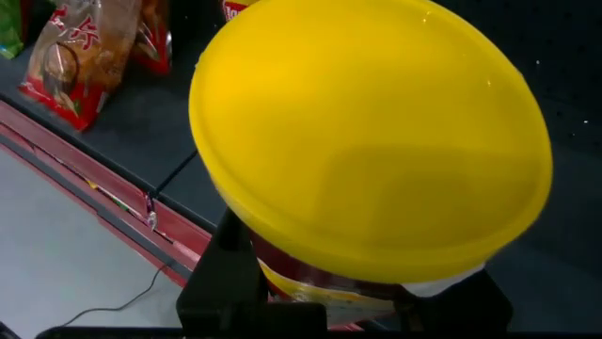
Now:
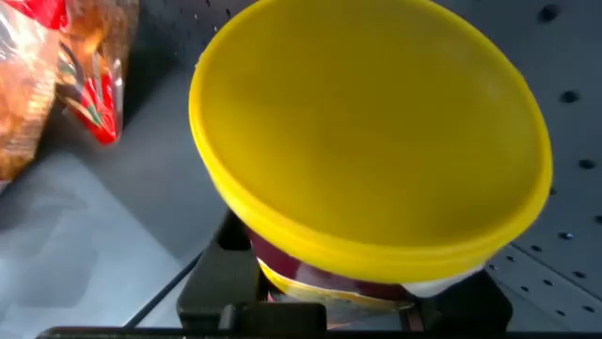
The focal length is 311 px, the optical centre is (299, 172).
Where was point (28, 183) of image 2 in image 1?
[121, 97]
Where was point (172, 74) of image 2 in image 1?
[193, 35]
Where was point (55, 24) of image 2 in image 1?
out of view
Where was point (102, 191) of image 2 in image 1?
[168, 94]
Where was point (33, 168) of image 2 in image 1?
[121, 91]
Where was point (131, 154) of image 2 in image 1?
[179, 76]
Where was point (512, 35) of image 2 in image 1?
out of view
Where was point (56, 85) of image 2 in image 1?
[135, 33]
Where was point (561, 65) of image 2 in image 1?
out of view
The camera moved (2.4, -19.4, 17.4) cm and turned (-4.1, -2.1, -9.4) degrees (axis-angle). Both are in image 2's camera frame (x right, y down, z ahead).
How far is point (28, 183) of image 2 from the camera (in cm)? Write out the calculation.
Match in image 1: (121, 97)
Lens distortion: small
Corrected for the turn = (121, 97) rotated by (4.1, 2.1, 9.4) degrees = (148, 47)
Parallax in y = 47 - 183 = -136 px
Pixels from centre = 47 - 172 = -125 px
Depth = (focal length * move down - pixels from centre * move ahead) / parallax = (311 * (-19.4) - (-125) * 17.4) / (-136) = (-6033.4 - (-2175)) / (-136) = -3858.4 / (-136) = 28.4 cm
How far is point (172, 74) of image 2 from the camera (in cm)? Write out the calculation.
Match in image 1: (193, 35)
Lens distortion: small
Corrected for the turn = (193, 35) rotated by (4.1, 2.1, 9.4) degrees = (228, -6)
Parallax in y = -6 - 74 = -80 px
Pixels from centre = -6 - 172 = -178 px
Depth = (focal length * move down - pixels from centre * move ahead) / parallax = (311 * (-19.4) - (-178) * 17.4) / (-80) = (-6033.4 - (-3097.2)) / (-80) = -2936.2 / (-80) = 36.7 cm
